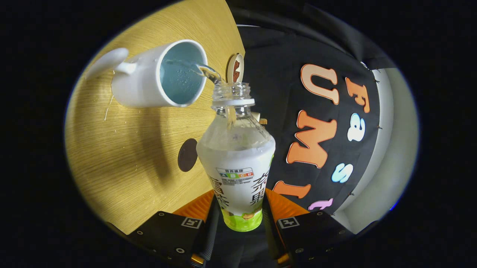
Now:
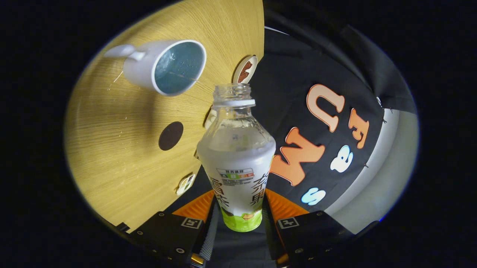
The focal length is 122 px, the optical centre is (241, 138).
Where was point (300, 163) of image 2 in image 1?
[318, 143]
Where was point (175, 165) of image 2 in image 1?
[202, 182]
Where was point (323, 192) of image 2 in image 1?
[350, 165]
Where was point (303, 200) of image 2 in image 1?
[334, 179]
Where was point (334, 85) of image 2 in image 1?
[320, 61]
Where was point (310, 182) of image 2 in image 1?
[334, 159]
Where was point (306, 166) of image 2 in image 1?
[325, 144]
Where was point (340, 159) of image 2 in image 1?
[354, 128]
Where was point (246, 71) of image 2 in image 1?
[237, 71]
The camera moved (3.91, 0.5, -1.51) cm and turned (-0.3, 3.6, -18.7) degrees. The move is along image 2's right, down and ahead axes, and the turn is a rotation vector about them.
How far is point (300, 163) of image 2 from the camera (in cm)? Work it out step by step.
Same point in image 1: (318, 143)
Lens distortion: too large to triangulate
Estimated depth ~ 71.4 cm
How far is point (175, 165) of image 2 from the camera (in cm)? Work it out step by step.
Same point in image 1: (202, 182)
Lens distortion: too large to triangulate
Estimated depth ~ 48.9 cm
